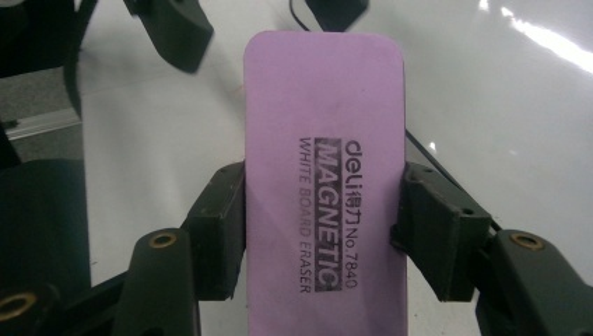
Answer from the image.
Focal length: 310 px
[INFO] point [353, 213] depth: 0.084 m
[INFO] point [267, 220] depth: 0.083 m
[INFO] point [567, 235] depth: 0.187 m
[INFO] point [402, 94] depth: 0.084 m
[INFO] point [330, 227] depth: 0.084 m
